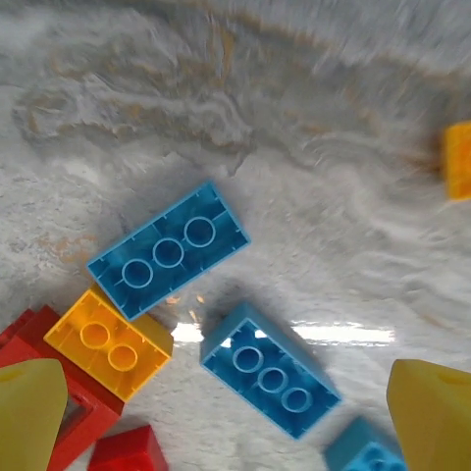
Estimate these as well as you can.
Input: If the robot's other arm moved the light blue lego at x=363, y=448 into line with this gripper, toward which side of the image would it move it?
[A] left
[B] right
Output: A
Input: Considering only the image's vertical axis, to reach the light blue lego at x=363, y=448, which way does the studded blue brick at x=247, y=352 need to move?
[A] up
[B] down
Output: B
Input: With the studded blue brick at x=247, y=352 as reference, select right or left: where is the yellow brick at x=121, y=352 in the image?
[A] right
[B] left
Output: B
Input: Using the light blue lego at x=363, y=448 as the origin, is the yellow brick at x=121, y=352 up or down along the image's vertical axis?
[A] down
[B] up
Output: B
